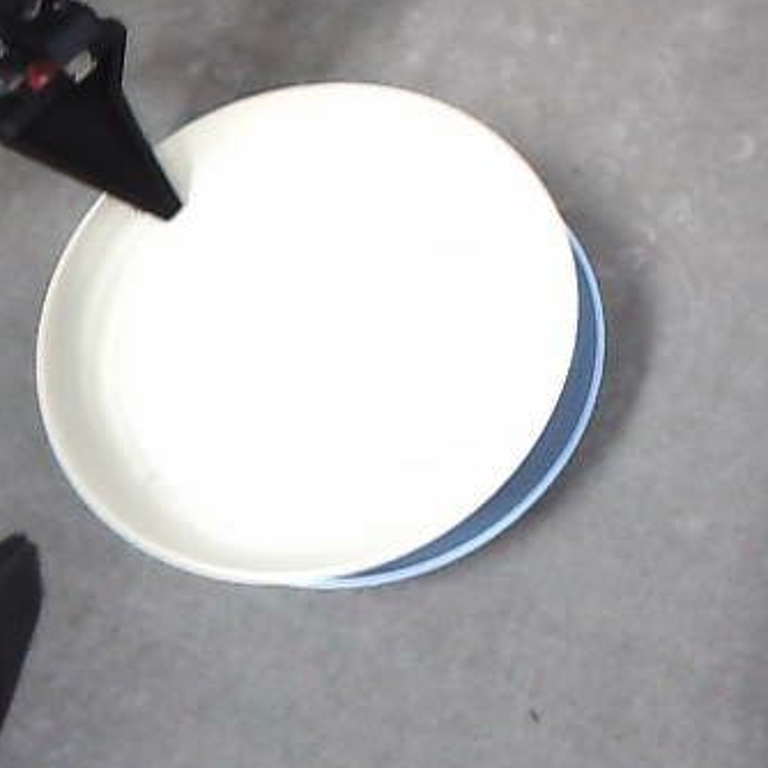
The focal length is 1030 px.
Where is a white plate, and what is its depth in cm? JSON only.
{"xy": [295, 375], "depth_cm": 41.3}
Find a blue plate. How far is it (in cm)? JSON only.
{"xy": [562, 435], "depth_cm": 38.2}
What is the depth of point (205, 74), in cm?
53.1
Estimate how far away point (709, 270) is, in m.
0.43
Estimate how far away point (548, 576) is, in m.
0.38
